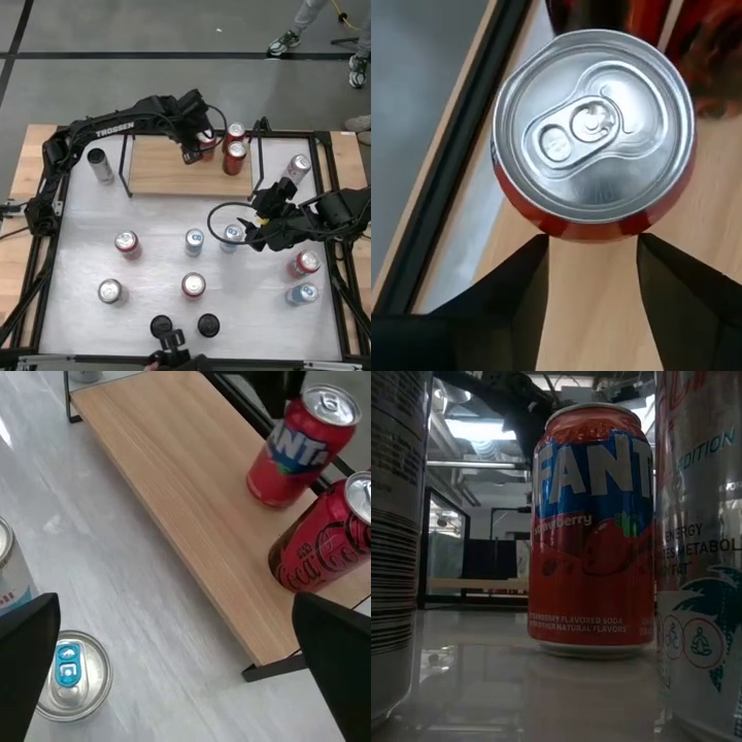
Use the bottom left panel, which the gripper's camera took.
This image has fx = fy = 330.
gap fingertips the blue-tabbed can at (71, 674) ... 5 in
fingertips to the red Fanta can at (301, 447) along approach axis ... 9 in
the red Fanta can at (301, 447) L/R ... right
